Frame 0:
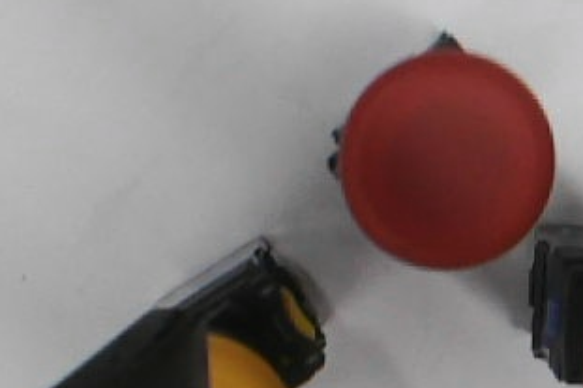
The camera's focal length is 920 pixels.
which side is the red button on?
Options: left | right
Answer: right
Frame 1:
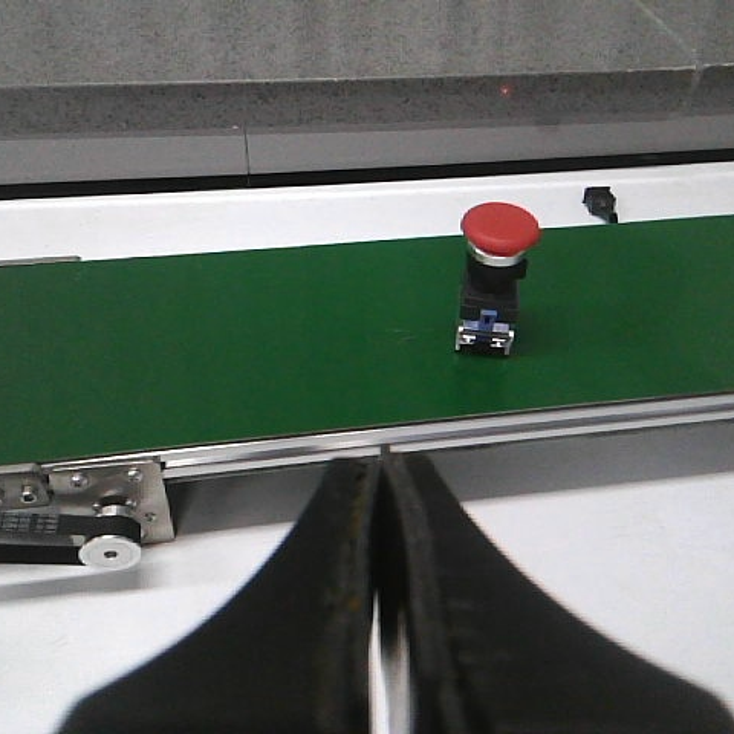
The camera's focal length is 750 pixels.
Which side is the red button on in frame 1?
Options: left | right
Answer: right
